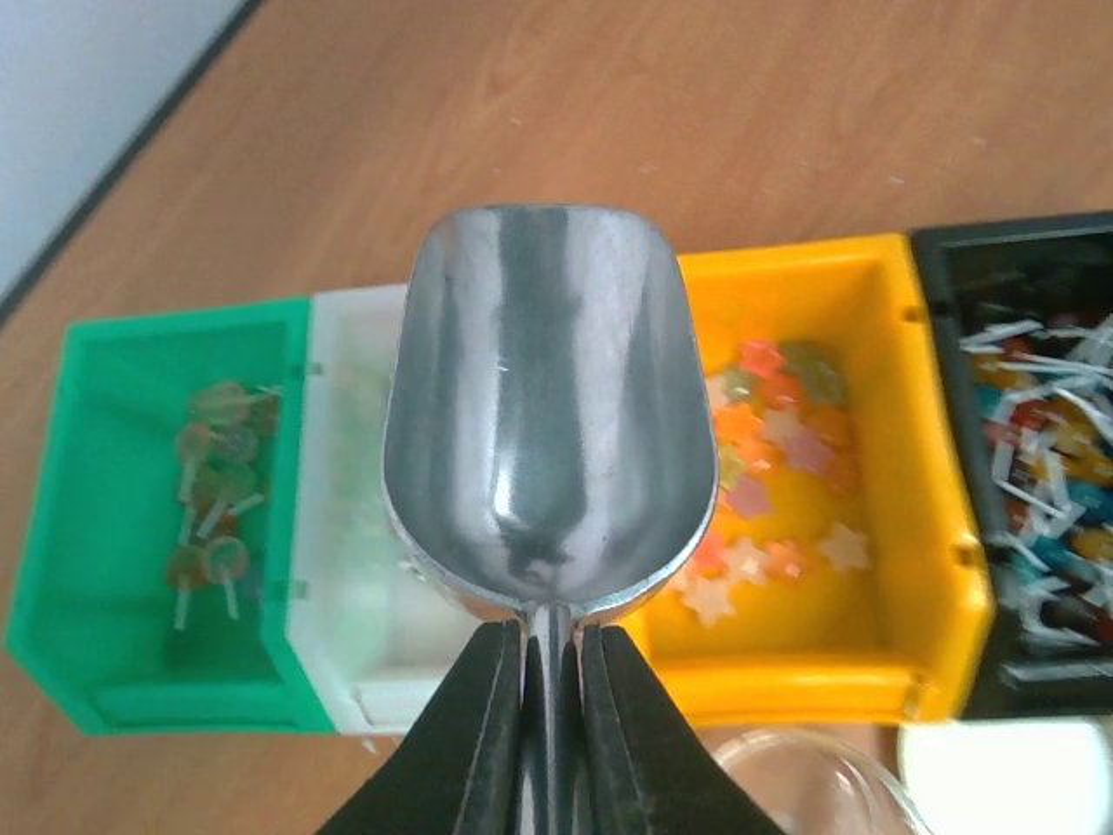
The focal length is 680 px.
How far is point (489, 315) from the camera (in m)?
0.146
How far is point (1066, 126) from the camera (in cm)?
34.4
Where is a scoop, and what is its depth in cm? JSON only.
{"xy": [550, 468], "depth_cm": 13.4}
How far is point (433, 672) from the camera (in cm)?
29.2
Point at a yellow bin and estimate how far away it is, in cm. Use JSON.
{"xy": [879, 644], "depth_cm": 28.3}
